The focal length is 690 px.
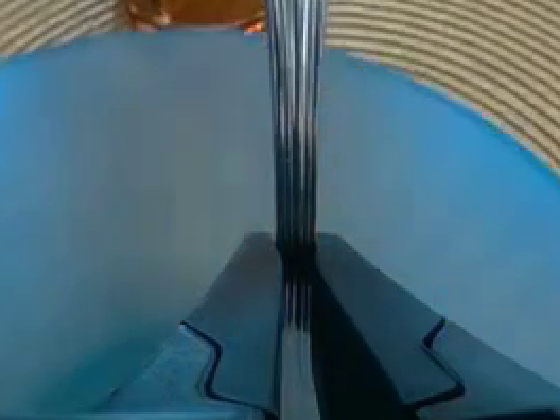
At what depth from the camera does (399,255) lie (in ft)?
0.43

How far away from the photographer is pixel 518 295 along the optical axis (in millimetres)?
126

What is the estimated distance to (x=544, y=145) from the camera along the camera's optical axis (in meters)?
0.21

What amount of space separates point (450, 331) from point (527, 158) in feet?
0.22

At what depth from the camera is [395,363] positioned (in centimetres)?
6.9

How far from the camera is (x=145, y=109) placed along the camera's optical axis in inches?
5.61

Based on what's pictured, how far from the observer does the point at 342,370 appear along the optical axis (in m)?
0.08

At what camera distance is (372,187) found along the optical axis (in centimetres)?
13.3

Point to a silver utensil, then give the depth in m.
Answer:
[287, 11], 0.092 m

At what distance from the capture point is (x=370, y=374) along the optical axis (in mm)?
73

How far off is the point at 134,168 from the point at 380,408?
0.284ft

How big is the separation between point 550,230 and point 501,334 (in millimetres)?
21

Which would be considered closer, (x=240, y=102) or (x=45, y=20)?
(x=240, y=102)

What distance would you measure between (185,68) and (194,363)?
88 millimetres

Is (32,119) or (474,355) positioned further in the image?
(32,119)

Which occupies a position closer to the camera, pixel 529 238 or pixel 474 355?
pixel 474 355

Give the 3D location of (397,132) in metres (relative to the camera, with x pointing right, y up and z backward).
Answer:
(0.023, 0.015, -0.136)

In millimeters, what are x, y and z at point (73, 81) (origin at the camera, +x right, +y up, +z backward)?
(-43, 27, -140)
